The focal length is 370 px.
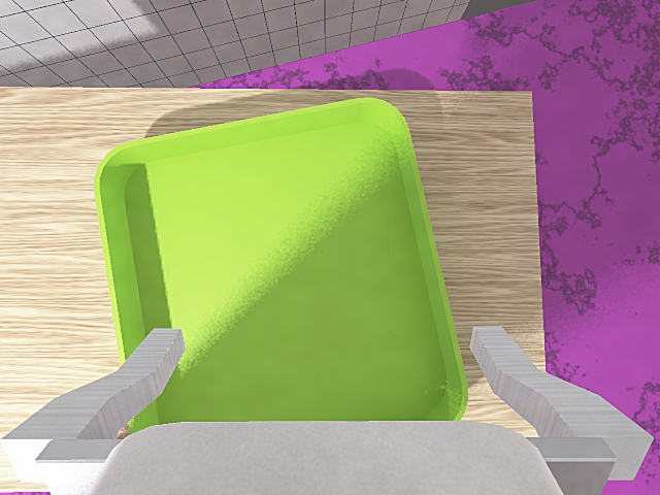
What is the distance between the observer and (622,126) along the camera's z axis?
34.3cm

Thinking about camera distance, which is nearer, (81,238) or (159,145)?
(159,145)

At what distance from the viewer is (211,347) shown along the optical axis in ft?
1.039

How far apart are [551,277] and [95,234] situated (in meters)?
0.404

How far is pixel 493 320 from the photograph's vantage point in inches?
12.79

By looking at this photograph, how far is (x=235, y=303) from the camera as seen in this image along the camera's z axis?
32.0 cm

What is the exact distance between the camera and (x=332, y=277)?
32.3 centimetres

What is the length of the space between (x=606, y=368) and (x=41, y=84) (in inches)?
39.19

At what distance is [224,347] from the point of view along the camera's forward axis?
0.317 m

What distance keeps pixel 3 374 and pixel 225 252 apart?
0.212m

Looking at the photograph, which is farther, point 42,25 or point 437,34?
point 42,25

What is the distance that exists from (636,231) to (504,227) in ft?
0.392

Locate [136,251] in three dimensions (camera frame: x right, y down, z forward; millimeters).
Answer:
(-168, 3, 323)

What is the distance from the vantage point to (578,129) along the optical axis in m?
0.342

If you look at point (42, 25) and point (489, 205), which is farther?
point (42, 25)

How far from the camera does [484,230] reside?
0.332 metres

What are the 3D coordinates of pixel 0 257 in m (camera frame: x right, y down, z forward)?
(-0.287, 0.009, 0.324)

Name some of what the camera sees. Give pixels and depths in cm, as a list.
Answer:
- tray (283, 269): 32.3 cm
